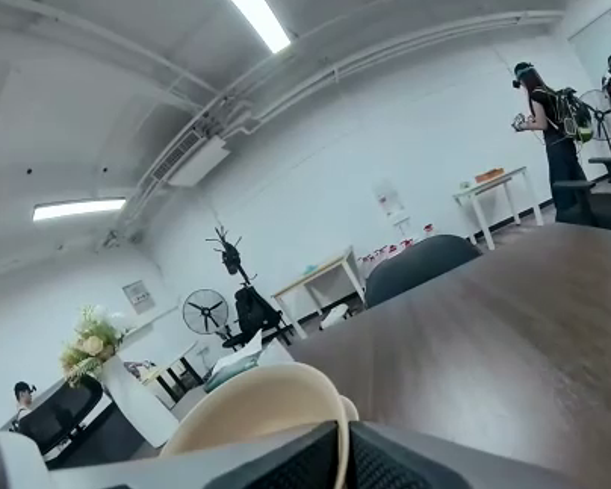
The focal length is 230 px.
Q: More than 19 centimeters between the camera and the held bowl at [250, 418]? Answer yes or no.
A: no
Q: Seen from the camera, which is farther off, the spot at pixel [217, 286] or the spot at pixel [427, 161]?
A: the spot at pixel [217, 286]
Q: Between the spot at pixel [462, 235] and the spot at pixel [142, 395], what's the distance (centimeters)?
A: 327 centimeters
